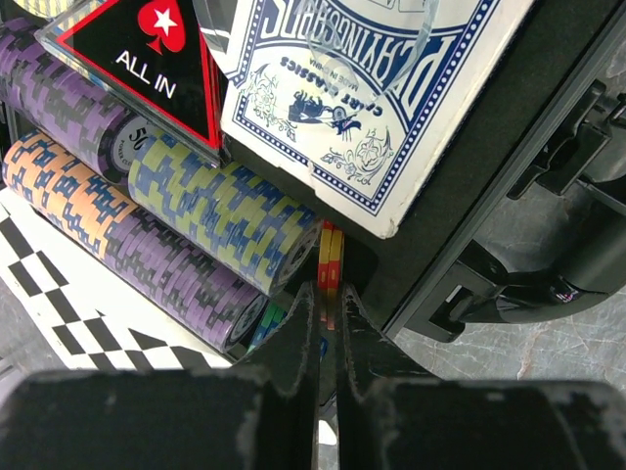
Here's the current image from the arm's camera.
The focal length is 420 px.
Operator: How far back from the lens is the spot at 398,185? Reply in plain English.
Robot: The spot at 398,185 sits about 11.6 centimetres away.
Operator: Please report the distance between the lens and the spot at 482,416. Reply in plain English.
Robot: 3.0 centimetres, roughly.
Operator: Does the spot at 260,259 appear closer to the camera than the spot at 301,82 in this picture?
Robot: nope
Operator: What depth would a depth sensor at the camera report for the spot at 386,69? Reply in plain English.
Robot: About 10.0 centimetres.
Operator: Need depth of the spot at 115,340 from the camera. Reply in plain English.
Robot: About 38.8 centimetres from the camera.
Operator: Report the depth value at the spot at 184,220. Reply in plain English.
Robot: I'd say 15.2 centimetres.
